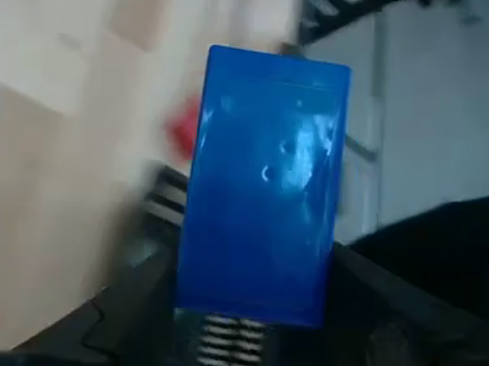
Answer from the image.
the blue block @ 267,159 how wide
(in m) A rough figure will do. Approx. 0.03m
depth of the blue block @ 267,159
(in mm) Approx. 102mm
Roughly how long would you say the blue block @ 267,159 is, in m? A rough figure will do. Approx. 0.06m
